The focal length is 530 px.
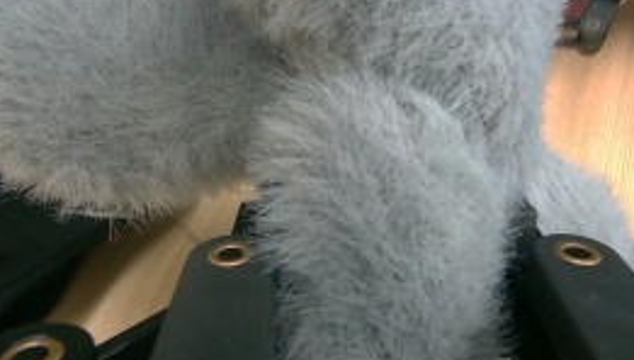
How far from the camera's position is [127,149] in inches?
3.71

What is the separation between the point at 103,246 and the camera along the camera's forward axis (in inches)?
6.81

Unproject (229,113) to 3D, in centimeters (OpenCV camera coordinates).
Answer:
(-1.5, -1.2, 9.5)

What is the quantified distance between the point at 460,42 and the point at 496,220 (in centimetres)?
2.7

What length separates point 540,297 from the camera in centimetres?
7.2

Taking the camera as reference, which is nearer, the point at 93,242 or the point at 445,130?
the point at 445,130

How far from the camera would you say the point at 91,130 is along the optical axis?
9.3 centimetres

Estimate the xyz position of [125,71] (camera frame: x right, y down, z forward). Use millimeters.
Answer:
(-33, -19, 92)

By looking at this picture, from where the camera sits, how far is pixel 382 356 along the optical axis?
74 millimetres

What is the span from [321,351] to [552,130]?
212mm

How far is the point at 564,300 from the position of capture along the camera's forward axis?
65mm

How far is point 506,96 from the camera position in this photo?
78 mm

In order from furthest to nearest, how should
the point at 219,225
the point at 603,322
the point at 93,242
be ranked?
the point at 219,225 → the point at 93,242 → the point at 603,322

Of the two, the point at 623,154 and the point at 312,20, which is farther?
the point at 623,154

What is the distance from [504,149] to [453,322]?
2.7 centimetres

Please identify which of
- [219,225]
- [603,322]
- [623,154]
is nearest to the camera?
[603,322]

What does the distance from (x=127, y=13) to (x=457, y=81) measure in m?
0.057

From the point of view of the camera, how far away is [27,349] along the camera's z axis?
6.3 centimetres

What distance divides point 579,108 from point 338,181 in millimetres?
225

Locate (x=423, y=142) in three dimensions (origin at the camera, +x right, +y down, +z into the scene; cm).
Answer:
(1.5, -0.5, 7.5)

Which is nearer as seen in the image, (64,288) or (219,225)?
(64,288)

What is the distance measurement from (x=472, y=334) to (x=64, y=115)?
0.075 m

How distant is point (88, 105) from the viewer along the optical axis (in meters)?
0.092
